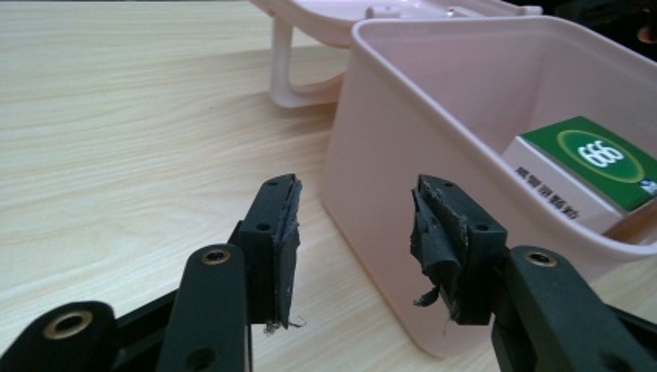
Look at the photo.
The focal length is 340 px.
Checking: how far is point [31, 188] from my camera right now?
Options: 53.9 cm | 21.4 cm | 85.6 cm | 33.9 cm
21.4 cm
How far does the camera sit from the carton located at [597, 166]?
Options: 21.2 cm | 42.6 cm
21.2 cm
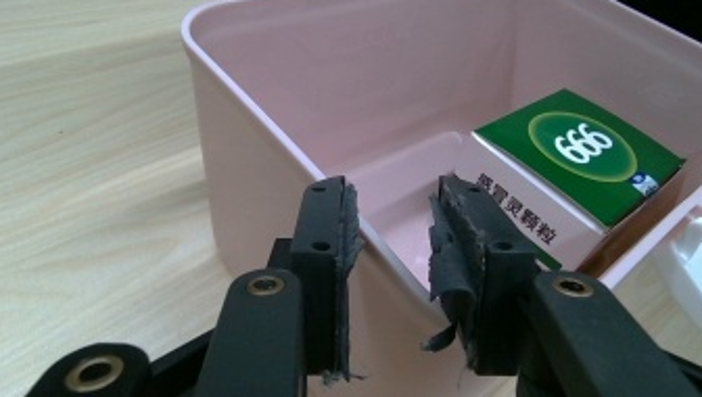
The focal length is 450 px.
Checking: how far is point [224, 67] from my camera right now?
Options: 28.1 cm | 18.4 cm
18.4 cm
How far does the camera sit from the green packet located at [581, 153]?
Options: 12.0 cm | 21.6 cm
21.6 cm
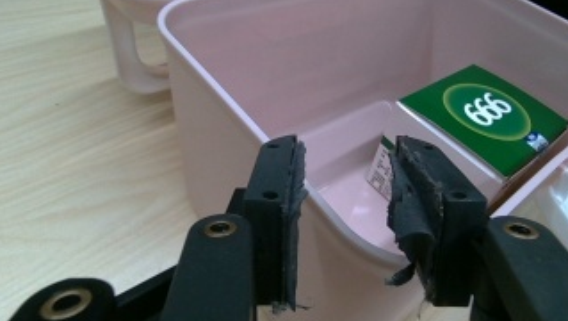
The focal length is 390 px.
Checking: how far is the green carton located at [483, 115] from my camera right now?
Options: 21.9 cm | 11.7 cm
21.9 cm
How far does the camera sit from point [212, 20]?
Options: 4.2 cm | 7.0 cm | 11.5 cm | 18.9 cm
18.9 cm
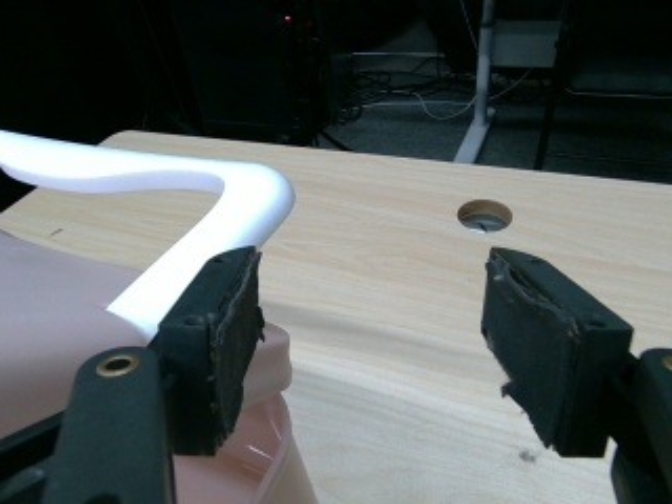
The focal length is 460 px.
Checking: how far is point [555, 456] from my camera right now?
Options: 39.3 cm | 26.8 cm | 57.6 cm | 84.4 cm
26.8 cm
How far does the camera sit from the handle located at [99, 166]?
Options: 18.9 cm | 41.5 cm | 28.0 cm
18.9 cm
